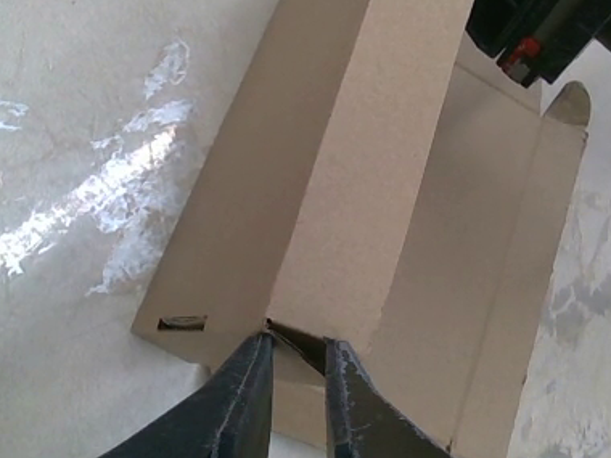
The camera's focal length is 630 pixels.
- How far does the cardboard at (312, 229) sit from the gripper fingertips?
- 29 millimeters
